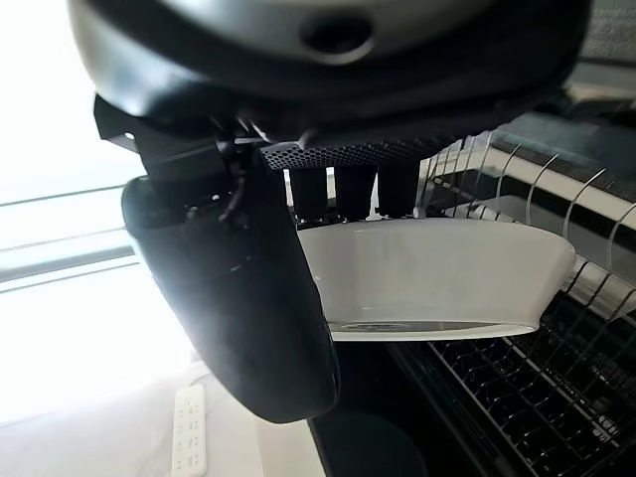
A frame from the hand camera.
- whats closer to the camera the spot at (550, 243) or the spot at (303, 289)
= spot at (303, 289)
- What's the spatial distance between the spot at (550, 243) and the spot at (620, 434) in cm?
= 30.3
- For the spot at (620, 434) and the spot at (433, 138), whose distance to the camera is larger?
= spot at (620, 434)
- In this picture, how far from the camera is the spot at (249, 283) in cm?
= 6.4
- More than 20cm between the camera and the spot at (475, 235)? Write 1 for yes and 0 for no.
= 0
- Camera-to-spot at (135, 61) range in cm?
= 4.4
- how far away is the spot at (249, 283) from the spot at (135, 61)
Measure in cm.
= 4.2
